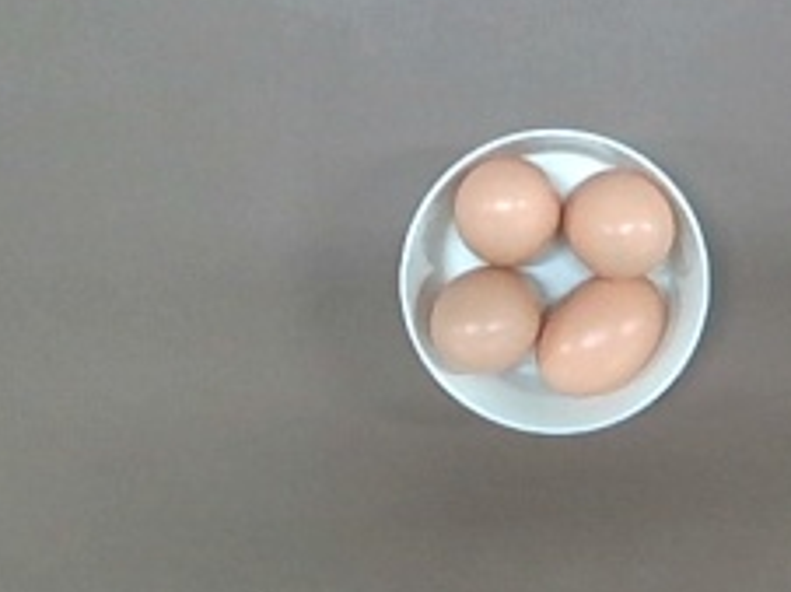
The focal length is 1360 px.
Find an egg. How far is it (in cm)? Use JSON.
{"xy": [603, 334], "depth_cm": 51.6}
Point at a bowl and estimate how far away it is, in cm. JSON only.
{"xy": [509, 397], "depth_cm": 53.1}
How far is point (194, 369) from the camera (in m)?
0.572
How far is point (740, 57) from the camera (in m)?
0.556
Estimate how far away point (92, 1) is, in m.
0.556
